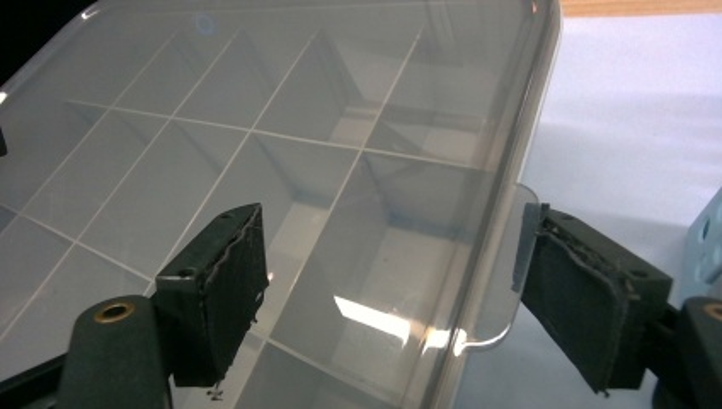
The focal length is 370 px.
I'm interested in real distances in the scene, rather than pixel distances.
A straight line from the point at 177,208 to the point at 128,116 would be 8.8 centimeters long.
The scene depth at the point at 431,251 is 17.5 centimeters.
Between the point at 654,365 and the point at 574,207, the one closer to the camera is the point at 654,365.
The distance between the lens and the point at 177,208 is 18.3 centimeters.
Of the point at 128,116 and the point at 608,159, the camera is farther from the point at 128,116.
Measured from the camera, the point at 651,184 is 16.5 centimeters away.
